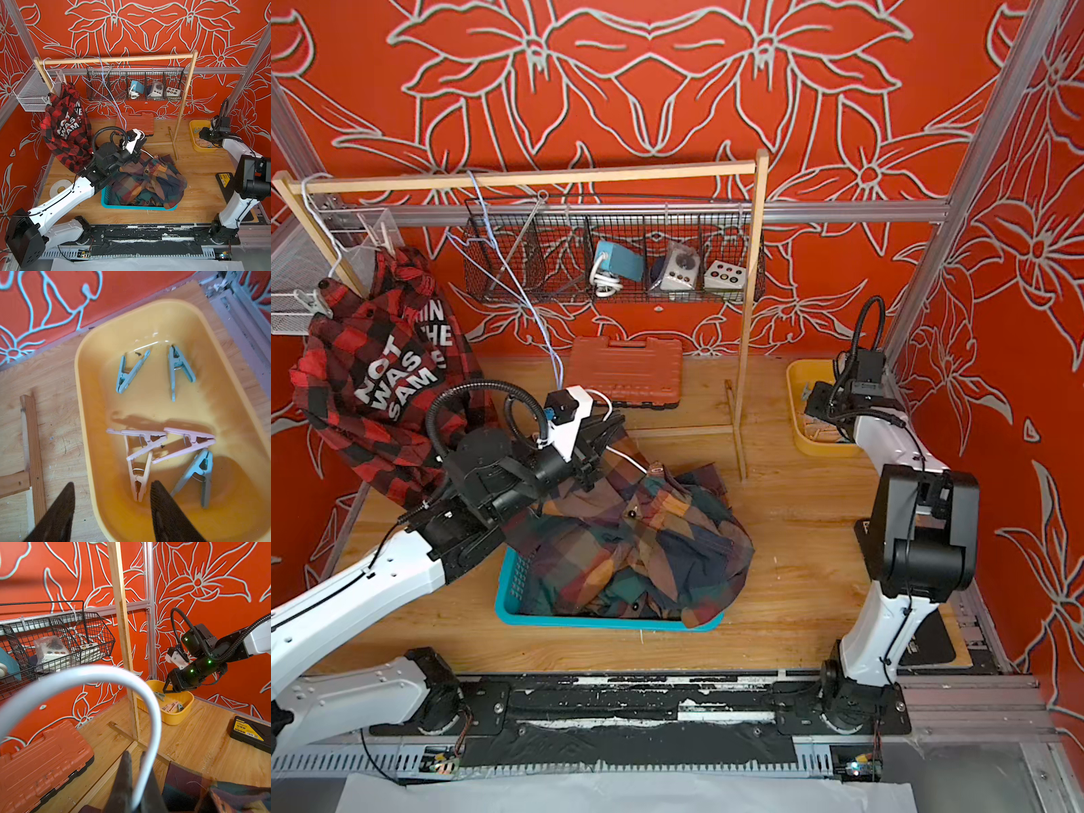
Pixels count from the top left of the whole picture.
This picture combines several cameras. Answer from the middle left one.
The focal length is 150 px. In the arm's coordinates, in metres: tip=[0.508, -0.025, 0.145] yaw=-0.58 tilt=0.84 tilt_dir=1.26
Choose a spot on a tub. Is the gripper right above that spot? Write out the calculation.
Tub: at (231, 411)
Where the gripper would land: (140, 475)
Offset right in the picture ≈ 0.102 m
Offset up in the picture ≈ 0.062 m
Picture right, in the arm's axes = (cos(yaw), sin(yaw)) = (cos(-0.58), sin(-0.58)) = (0.836, -0.548)
Picture up, in the arm's axes = (-sin(yaw), cos(yaw)) = (0.548, 0.836)
Move = offset right · picture right + offset up · picture up = 0.102 · (0.836, -0.548) + 0.062 · (0.548, 0.836) = (0.119, -0.004) m
Target = tip + move = (0.508, -0.025) + (0.119, -0.004) = (0.627, -0.029) m
Distance to move = √(0.119² + (-0.004)²) = 0.119 m
Lined up (within 0.02 m)? 0.119 ≥ 0.02, so no
